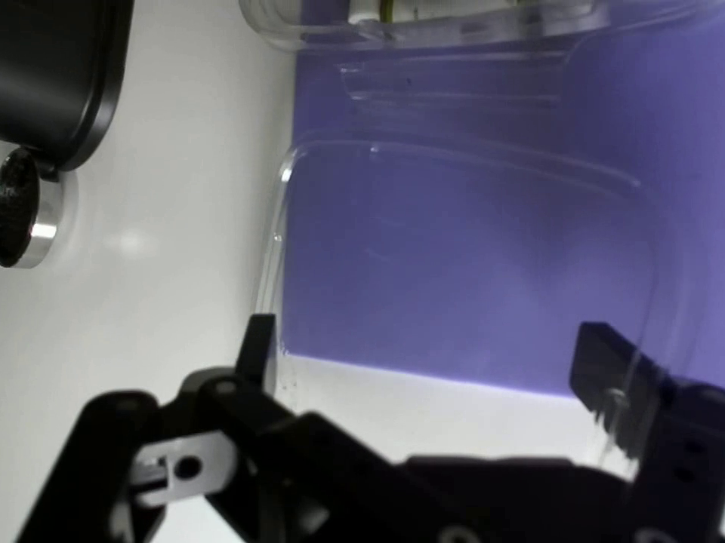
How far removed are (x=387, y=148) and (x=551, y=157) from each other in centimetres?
7.1

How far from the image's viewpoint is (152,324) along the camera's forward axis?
0.347 metres

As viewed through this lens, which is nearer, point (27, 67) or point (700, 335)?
point (700, 335)

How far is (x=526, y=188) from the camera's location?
0.207 m

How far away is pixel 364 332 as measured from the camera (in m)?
0.246

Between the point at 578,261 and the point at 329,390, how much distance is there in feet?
0.404

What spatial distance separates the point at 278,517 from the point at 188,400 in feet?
0.102

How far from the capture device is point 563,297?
197 millimetres

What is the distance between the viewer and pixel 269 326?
145mm

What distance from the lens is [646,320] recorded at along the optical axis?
18.2 cm

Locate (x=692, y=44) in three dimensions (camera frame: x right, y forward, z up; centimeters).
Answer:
(10.1, 17.8, 7.0)

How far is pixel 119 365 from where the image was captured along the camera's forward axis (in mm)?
367

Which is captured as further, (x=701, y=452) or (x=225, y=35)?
(x=225, y=35)

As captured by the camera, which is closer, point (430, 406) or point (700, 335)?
point (700, 335)

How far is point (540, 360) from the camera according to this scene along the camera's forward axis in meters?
0.201

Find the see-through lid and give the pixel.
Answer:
[480,151]

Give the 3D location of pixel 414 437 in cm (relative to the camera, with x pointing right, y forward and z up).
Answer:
(2.1, 22.9, -6.8)

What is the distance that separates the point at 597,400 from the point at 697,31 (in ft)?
0.387
